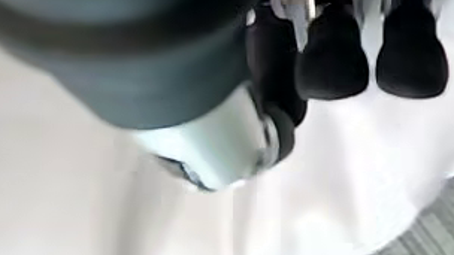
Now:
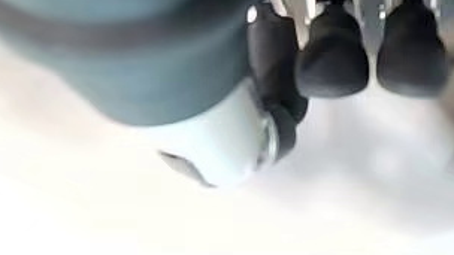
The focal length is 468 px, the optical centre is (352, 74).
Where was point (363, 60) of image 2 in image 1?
on the gripper
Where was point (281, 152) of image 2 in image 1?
on the gripper
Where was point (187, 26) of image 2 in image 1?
on the gripper
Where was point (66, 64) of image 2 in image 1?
on the gripper
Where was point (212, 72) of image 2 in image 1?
on the gripper
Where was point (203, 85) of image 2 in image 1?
on the gripper
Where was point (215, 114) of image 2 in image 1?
on the gripper
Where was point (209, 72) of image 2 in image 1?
on the gripper
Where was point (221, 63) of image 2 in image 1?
on the gripper
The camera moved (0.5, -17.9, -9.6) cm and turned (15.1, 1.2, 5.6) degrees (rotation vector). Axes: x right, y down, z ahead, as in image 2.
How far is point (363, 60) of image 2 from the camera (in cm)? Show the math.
Same point in image 1: it moves with the camera, so can't triangulate
Depth by eye: about 11.6 cm
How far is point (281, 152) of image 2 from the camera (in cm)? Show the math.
Same point in image 1: it moves with the camera, so can't triangulate
Depth by eye: about 10.9 cm
